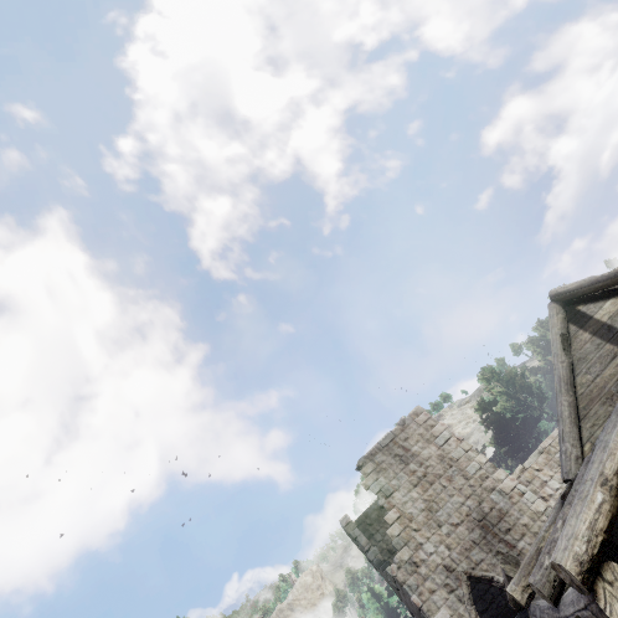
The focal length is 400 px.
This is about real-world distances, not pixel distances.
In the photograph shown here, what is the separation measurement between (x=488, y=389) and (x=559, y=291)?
142 ft

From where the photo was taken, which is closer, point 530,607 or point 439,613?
point 530,607

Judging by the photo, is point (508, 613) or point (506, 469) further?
point (506, 469)

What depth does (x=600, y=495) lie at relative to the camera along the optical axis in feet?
15.6

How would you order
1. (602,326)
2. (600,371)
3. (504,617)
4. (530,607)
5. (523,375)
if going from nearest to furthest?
(530,607) < (600,371) < (602,326) < (504,617) < (523,375)

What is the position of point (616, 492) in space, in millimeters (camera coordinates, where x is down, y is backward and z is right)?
(2204, -4757, 3663)

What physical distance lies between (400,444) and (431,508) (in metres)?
2.88

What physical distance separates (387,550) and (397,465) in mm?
6004

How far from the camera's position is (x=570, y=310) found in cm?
1176

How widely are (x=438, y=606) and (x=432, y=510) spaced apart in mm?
3147

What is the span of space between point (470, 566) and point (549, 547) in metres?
9.60

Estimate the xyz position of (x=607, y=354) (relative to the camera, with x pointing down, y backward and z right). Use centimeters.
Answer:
(124, -1065, 786)

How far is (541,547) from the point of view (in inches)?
318

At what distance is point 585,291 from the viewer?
11.2m

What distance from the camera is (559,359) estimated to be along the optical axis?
10661 millimetres

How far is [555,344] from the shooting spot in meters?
11.0

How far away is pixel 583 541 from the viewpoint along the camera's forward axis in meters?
4.49

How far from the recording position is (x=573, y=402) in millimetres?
9850

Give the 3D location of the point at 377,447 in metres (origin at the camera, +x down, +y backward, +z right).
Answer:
(6.38, -17.96, 3.14)

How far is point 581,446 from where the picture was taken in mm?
9261

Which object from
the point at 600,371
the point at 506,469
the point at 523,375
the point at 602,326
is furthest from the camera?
the point at 506,469

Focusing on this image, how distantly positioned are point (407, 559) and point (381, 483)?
2.92 meters

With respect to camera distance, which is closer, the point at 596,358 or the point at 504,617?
the point at 596,358
